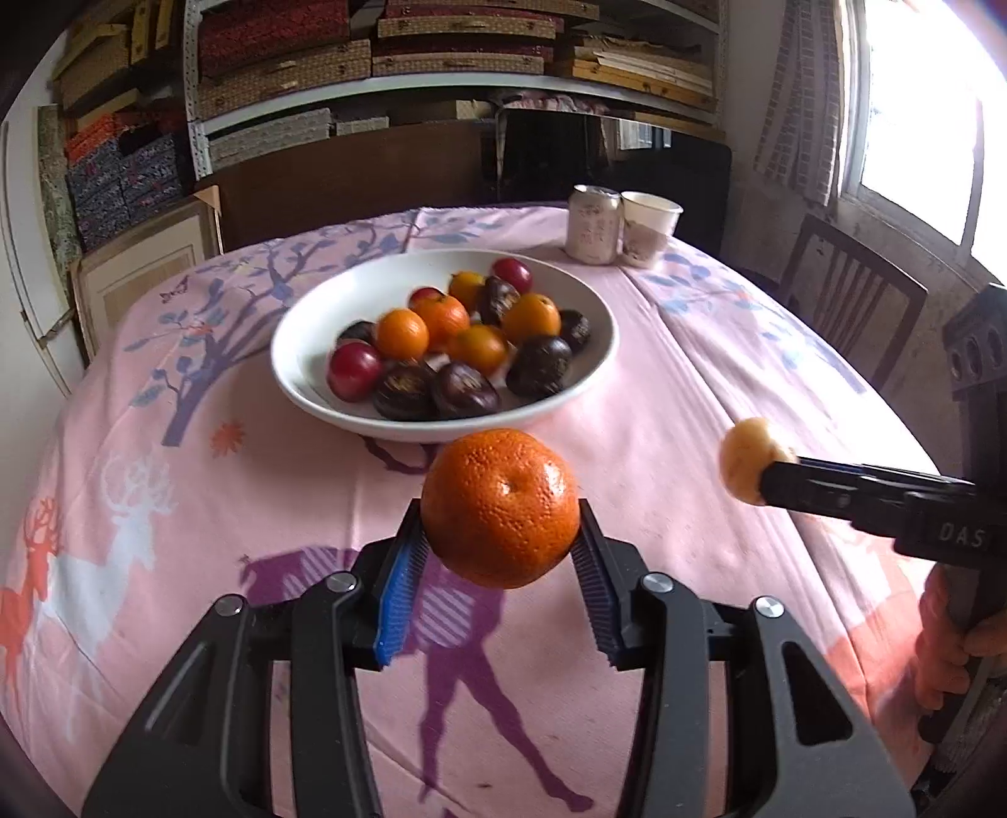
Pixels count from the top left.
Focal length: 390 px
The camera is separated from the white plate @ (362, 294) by 33.0 centimeters.
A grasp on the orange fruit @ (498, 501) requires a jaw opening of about 4.3 centimeters.
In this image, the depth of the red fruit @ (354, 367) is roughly 21.9 centimeters.
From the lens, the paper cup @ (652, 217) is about 37.5 centimeters away.
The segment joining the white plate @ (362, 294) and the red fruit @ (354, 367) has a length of 14.5 centimeters.
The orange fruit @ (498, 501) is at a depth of 9.5 centimeters.
